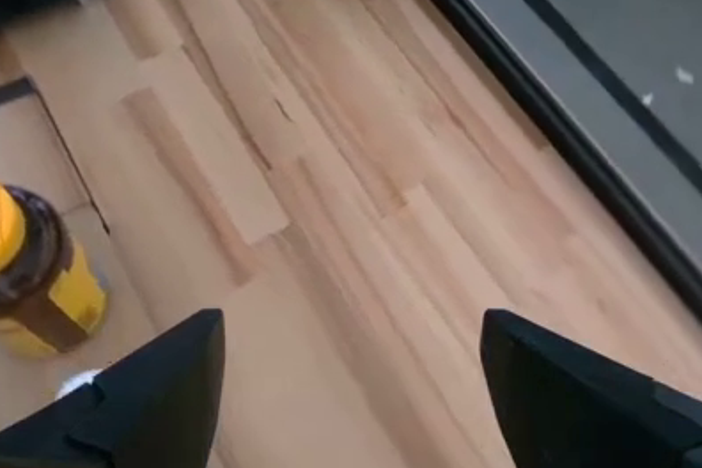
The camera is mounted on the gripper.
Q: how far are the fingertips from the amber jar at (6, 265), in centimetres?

about 22.4 cm

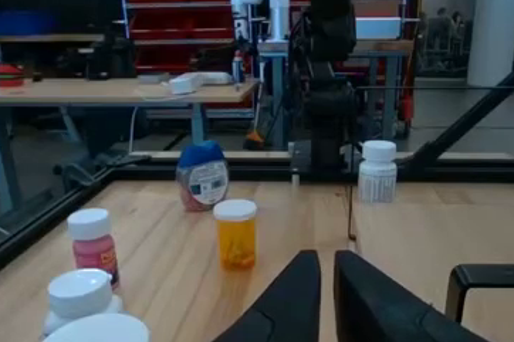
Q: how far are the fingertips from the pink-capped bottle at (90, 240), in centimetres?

about 38.2 cm

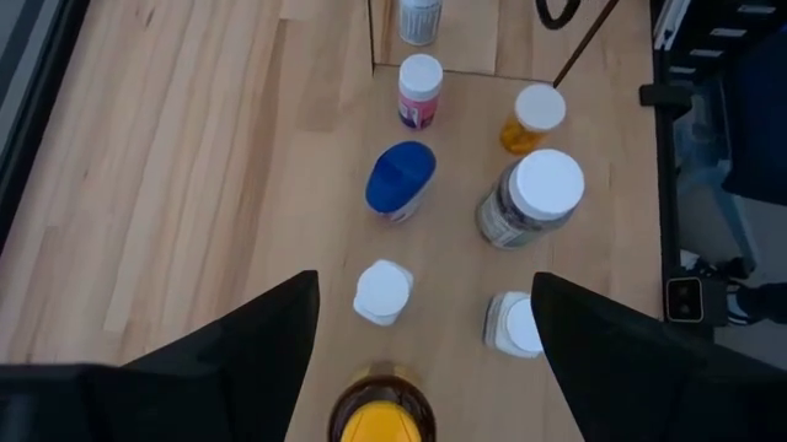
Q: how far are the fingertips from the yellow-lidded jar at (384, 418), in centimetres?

about 15.7 cm

